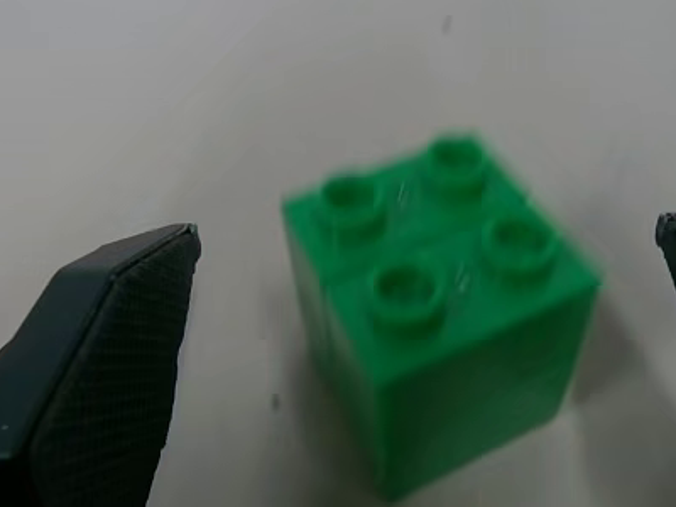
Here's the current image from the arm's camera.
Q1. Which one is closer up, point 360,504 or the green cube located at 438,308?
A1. Going with the green cube located at 438,308.

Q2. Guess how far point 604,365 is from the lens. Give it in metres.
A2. It's about 0.117 metres away.

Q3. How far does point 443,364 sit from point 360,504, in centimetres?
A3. Around 3.3 centimetres.

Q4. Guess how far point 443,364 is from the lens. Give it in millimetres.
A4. The depth is 86 millimetres.

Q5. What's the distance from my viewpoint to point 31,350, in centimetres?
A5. The depth is 6.6 centimetres.

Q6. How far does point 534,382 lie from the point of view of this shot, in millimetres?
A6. The depth is 100 millimetres.

